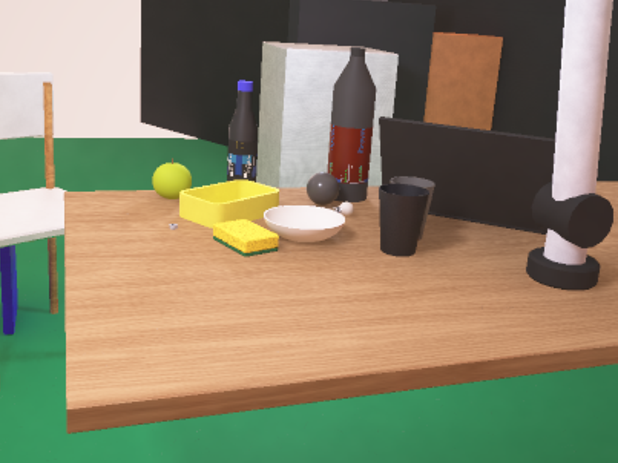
The distance of the tray at 232,209 from the ball at 322,189 is about twenty-two centimetres.
The z-distance from the camera to the sponge at 246,238 is one hundred fourteen centimetres.
Along the camera's viewing axis, the tray at 232,209 is one hundred twenty-seven centimetres out.
The ball at 322,189 sits one hundred forty-one centimetres from the camera.
The camera depth at pixel 232,155 is one hundred forty-five centimetres.
How much farther pixel 249,128 is than pixel 603,75 from the camera: forty-two centimetres.
The camera sees the bottle at 351,129 at a depth of one hundred forty-three centimetres.
